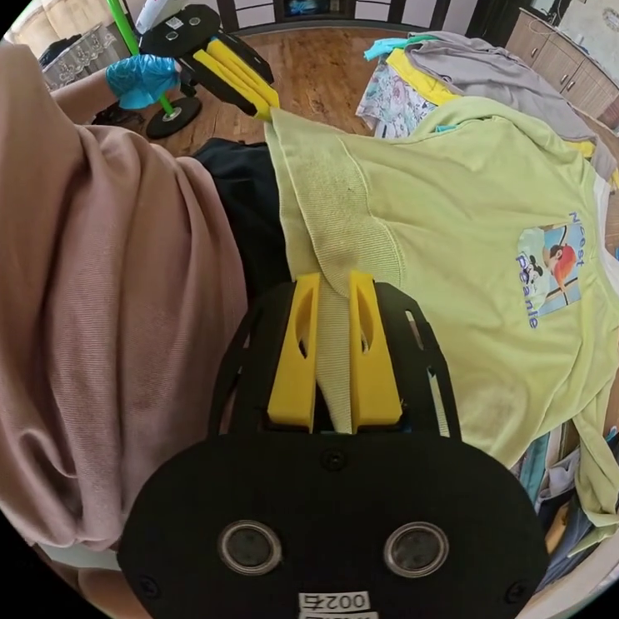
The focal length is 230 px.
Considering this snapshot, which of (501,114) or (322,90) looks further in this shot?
(322,90)

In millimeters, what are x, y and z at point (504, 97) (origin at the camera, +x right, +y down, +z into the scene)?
(471, -503, 275)

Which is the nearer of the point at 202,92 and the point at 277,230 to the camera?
the point at 277,230

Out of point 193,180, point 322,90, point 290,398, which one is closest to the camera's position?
point 290,398

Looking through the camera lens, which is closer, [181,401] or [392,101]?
[181,401]

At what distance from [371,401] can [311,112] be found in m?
1.532

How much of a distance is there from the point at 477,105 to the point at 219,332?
1.805ft

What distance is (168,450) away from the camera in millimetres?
112

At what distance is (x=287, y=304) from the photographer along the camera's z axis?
3.79 inches

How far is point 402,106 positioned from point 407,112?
3.9 cm

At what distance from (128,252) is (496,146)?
0.505 metres

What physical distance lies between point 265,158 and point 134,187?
0.137m

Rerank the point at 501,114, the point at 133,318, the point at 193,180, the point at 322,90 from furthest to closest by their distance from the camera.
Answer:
the point at 322,90, the point at 501,114, the point at 193,180, the point at 133,318

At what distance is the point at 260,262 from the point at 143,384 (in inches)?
4.74

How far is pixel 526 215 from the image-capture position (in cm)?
24.9

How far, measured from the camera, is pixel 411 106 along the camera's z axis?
0.428 metres

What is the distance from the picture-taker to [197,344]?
0.136 meters

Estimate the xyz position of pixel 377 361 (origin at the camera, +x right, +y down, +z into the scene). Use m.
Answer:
(0.022, 0.018, 0.075)

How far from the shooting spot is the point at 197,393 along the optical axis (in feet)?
0.436

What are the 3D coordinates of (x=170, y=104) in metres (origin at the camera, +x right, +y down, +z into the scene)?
(-1.022, -1.343, 1.039)

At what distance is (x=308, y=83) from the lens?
111.4 centimetres

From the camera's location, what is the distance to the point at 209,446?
0.052 m

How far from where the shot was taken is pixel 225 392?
0.230ft
